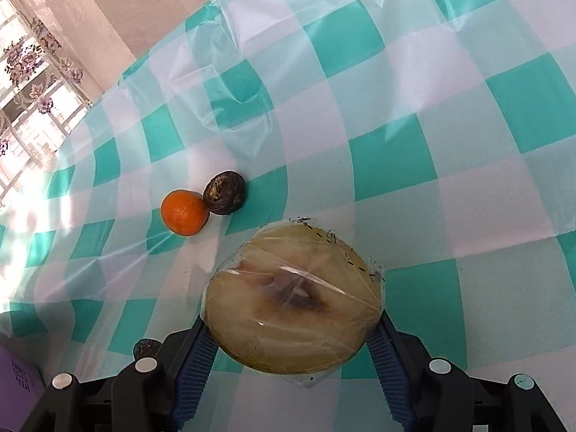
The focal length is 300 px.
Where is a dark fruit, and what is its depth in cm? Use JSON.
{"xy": [224, 194], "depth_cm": 25.2}
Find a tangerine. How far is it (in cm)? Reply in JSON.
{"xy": [183, 209], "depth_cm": 25.1}
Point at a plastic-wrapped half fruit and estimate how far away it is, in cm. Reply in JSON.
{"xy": [295, 304], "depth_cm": 10.1}
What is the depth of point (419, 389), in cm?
6.8
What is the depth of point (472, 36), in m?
0.151
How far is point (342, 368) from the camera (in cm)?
12.7
